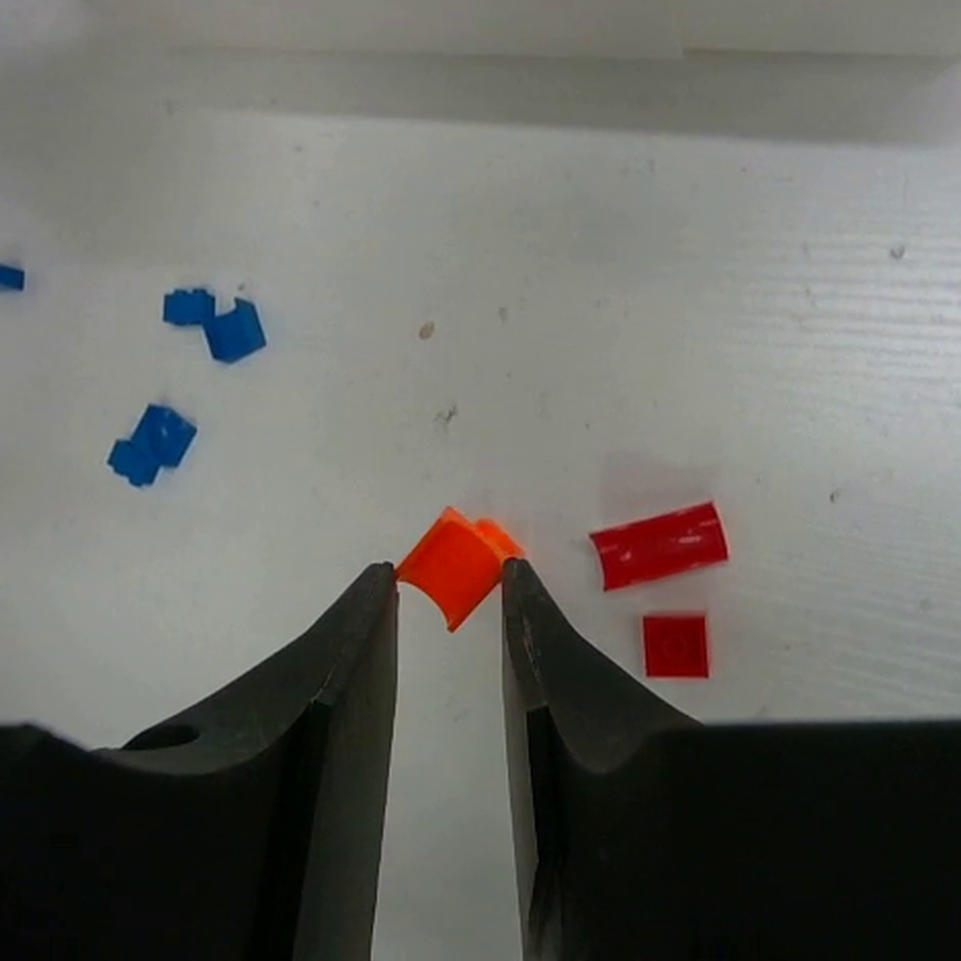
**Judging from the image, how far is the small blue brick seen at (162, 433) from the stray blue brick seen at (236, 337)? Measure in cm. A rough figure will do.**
around 4 centimetres

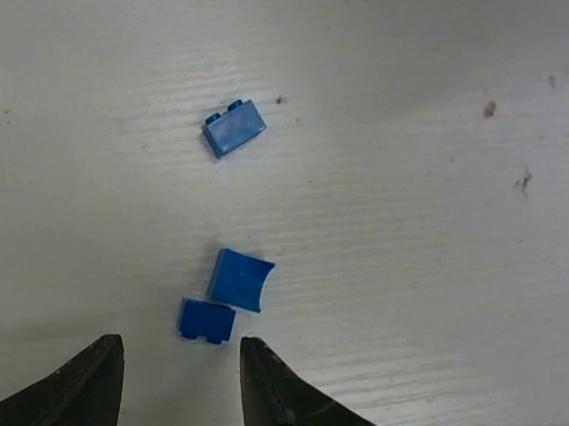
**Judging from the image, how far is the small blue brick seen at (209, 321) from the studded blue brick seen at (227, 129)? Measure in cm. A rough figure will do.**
around 6 centimetres

